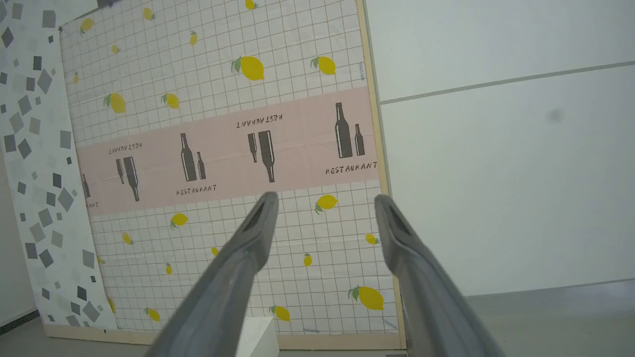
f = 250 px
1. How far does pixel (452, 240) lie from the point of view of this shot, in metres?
about 0.958 metres
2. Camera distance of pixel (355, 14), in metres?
about 0.802 metres
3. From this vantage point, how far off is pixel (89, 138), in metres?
about 1.024 metres
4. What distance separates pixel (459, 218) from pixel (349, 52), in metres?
about 0.745 metres
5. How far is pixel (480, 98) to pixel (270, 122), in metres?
about 0.780 metres
